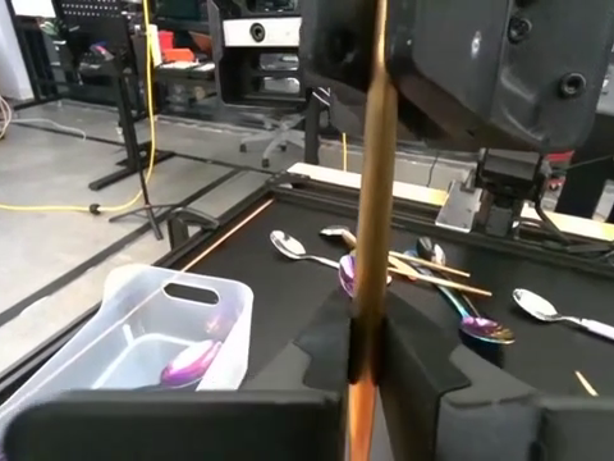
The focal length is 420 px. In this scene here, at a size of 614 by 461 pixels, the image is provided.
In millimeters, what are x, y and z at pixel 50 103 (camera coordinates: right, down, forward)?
(-2495, -1238, 4086)

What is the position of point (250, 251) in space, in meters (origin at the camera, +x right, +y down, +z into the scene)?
(-0.076, 0.029, 0.563)

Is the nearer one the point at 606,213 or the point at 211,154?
the point at 606,213

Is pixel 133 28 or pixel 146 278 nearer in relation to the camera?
pixel 146 278

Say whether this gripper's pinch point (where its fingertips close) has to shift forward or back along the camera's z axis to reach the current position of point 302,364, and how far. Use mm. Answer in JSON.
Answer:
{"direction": "back", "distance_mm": 43}

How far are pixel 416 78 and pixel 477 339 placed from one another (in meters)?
0.417

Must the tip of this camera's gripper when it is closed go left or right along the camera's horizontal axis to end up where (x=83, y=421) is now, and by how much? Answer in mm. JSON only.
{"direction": "left", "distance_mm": 33}

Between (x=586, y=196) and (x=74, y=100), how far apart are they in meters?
4.551

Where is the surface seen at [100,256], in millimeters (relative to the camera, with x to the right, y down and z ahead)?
(-993, 127, 2014)

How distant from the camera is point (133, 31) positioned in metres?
2.017

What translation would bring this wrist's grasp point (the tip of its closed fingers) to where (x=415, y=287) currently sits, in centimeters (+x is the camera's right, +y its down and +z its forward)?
(11.8, 4.9, 39.1)

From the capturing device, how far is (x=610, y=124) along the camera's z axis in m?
0.769

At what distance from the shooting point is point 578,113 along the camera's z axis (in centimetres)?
10.0

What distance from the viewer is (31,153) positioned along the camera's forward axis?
3198 mm

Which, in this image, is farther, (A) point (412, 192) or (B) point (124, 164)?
(B) point (124, 164)

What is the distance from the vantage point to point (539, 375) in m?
0.385

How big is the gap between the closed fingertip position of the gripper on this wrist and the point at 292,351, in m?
0.042

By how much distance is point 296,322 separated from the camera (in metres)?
0.447

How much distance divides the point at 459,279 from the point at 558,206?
0.532 m

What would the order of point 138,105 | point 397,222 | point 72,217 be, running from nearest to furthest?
1. point 397,222
2. point 72,217
3. point 138,105

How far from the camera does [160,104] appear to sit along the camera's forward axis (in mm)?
3905

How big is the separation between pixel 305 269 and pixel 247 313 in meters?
0.187

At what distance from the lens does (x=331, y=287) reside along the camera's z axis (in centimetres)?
49.9

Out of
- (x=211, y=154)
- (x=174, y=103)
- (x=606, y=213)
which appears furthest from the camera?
(x=174, y=103)

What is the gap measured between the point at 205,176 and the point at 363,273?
9.718 feet

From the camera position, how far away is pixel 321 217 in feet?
2.128

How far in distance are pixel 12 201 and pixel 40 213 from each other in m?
0.276
